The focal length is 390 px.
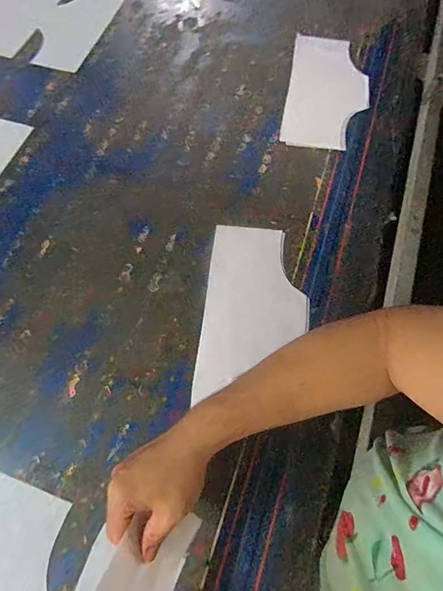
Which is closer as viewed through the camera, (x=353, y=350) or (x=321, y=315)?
(x=353, y=350)

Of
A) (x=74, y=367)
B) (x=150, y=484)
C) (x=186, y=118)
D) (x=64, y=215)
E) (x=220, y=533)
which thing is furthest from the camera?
(x=186, y=118)

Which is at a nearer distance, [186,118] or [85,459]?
[85,459]

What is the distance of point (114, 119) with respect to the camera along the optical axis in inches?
30.44

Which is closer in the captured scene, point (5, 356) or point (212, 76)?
point (5, 356)

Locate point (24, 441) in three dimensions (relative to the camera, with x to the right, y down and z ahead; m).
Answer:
(-0.271, 0.201, 0.534)

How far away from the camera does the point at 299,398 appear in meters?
0.39

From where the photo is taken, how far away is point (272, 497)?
1.666ft

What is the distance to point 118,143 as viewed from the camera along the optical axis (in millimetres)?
752

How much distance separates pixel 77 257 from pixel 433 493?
1.916ft

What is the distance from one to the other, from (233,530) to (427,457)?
0.28m

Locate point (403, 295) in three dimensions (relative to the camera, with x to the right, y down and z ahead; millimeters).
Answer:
(283, 0, 605)

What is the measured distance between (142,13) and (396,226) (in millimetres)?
779

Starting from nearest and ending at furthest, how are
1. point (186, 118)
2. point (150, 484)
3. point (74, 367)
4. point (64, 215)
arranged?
point (150, 484)
point (74, 367)
point (64, 215)
point (186, 118)

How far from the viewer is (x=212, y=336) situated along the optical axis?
584 mm

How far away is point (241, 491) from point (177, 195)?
0.48 m

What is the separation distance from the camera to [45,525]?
0.49 meters

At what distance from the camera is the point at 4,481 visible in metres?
0.51

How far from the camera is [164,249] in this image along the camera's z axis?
0.65 meters

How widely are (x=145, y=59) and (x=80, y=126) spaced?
223 millimetres

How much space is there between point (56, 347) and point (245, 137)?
0.51 meters

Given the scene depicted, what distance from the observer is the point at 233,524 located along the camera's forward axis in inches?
19.39

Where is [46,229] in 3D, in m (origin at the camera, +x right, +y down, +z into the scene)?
(-0.306, -0.115, 0.678)
